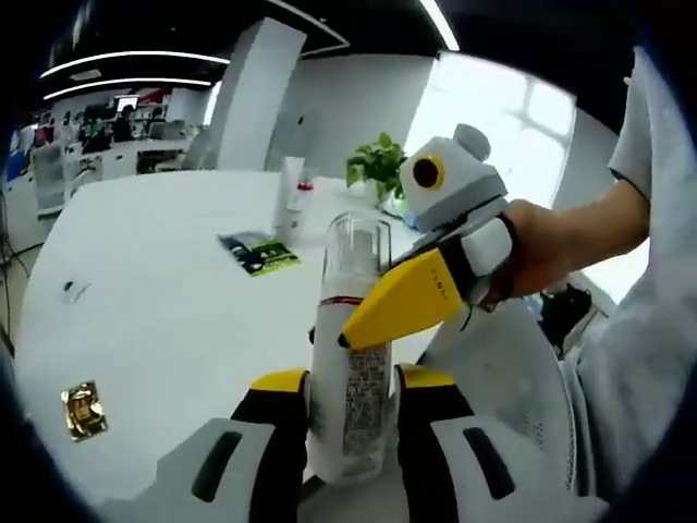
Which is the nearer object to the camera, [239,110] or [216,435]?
[216,435]

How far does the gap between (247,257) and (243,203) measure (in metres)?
0.329

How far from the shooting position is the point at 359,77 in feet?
7.829

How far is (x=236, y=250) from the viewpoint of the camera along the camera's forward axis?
40.0 centimetres

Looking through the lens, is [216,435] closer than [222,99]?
Yes

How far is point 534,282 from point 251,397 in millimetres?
215

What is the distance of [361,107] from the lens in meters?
2.486

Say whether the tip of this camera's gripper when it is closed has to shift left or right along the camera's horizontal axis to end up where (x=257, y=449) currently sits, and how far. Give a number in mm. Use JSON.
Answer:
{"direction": "left", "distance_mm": 25}

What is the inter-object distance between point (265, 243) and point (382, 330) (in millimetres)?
426

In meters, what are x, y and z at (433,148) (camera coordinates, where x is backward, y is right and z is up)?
(-0.148, 0.060, 0.083)

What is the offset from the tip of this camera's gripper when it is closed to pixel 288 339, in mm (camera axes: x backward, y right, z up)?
(-147, -79, -47)

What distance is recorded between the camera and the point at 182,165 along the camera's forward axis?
5.086ft

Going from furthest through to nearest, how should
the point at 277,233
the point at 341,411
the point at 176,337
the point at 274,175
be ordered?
the point at 274,175 → the point at 277,233 → the point at 176,337 → the point at 341,411

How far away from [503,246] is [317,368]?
10.4cm

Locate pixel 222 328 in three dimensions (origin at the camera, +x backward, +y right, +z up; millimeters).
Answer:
(-246, -161, -83)

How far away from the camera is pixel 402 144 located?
7.705 feet

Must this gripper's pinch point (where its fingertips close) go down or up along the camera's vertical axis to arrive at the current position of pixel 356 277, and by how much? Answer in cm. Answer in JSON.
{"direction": "up", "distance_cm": 4.4}

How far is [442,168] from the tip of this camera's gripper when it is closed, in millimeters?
137

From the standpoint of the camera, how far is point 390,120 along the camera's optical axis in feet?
7.699

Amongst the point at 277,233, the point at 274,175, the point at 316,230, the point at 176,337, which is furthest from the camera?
the point at 274,175

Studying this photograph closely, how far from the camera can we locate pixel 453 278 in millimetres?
91

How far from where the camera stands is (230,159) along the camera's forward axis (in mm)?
2374

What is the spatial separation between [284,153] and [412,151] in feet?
6.740

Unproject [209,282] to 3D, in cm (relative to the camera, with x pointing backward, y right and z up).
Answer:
(-30.6, -22.0, -3.3)

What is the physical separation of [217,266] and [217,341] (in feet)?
0.534

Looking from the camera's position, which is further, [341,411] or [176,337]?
[176,337]

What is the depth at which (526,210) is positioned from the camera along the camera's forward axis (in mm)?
131
